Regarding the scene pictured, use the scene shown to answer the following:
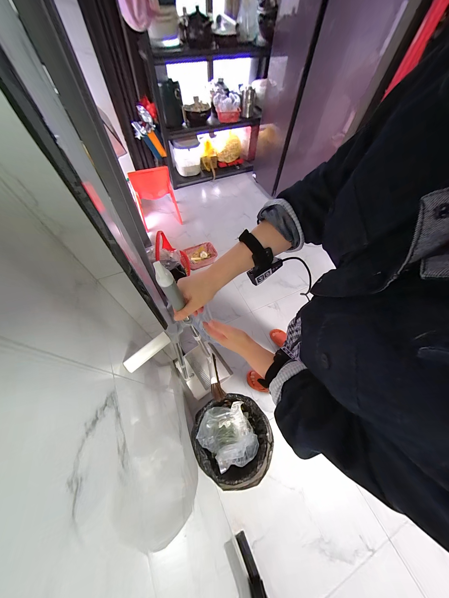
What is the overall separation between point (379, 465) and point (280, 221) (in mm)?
305

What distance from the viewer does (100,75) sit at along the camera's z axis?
1171 mm

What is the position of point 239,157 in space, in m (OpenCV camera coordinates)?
(0.145, -1.326, 1.811)

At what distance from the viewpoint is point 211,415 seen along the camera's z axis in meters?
0.76

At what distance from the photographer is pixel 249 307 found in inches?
48.48

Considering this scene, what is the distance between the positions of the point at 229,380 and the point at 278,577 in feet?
2.12

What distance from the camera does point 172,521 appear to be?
1.895 feet

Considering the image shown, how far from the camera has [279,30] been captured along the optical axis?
3.786 feet

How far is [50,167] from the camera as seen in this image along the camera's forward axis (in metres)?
0.24

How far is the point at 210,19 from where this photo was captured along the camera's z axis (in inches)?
43.97

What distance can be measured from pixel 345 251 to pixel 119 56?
174.7cm

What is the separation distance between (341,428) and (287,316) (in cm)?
104.5

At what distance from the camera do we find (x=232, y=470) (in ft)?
2.12

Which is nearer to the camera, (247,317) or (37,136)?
(37,136)

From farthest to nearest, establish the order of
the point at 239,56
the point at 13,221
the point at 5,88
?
1. the point at 239,56
2. the point at 13,221
3. the point at 5,88

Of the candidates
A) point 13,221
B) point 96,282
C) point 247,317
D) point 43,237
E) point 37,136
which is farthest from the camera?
point 247,317

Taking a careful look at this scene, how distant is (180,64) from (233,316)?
165.1 centimetres

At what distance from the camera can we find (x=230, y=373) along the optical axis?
1.04 meters

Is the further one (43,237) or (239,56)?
(239,56)

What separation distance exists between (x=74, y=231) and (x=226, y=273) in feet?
0.85

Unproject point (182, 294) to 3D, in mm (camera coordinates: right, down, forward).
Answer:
(-76, -7, 349)

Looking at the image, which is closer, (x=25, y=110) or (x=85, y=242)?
(x=25, y=110)

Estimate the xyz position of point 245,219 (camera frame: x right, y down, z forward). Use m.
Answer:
(0.183, -0.678, 1.655)
